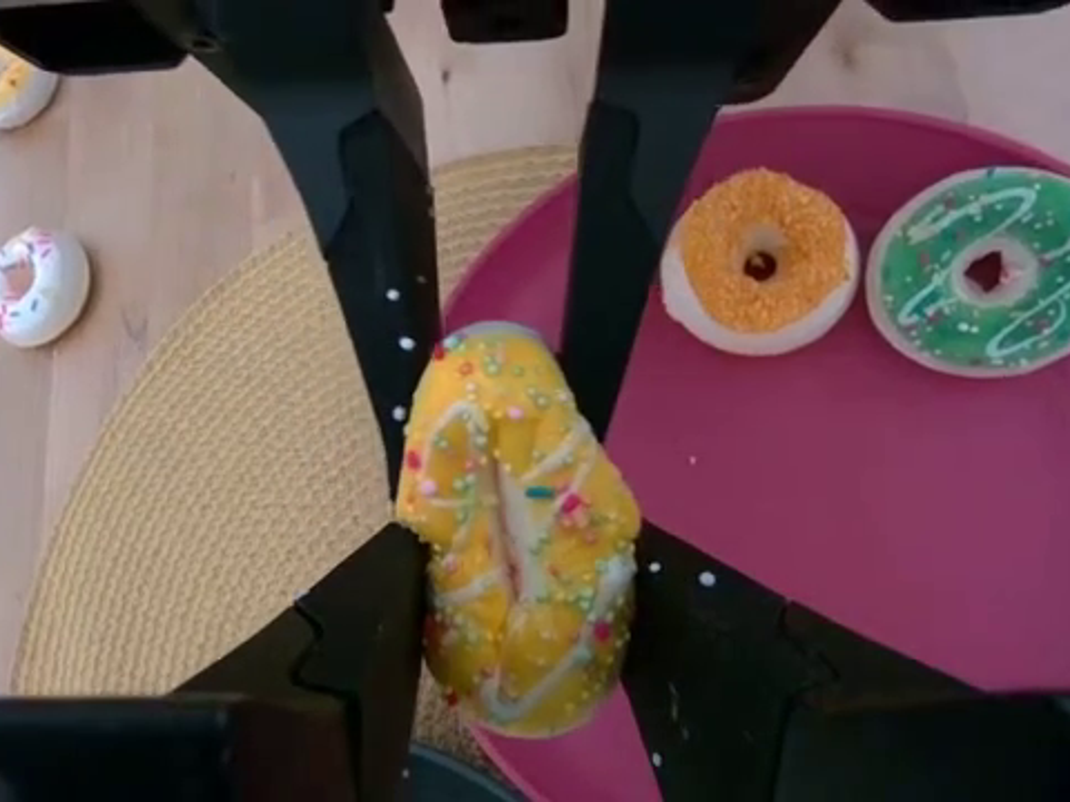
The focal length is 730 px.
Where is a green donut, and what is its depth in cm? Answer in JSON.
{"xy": [981, 315], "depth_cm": 16.8}
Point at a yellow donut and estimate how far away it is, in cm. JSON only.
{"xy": [516, 502], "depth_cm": 8.8}
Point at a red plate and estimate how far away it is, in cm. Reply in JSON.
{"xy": [917, 493], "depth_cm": 17.9}
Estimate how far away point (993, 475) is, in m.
0.174
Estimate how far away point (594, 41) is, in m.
0.247
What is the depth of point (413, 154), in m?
0.109
